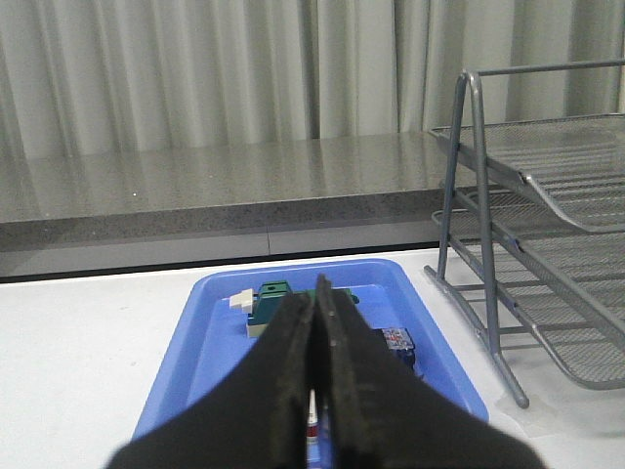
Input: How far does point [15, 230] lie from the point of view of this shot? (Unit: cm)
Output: 70.4 cm
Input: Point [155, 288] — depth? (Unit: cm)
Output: 67.0 cm
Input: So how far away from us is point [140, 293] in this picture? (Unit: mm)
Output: 660 mm
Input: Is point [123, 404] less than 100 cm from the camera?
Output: yes
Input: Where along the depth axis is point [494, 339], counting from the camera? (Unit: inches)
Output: 17.4 in
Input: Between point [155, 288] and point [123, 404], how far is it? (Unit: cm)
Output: 24.5 cm
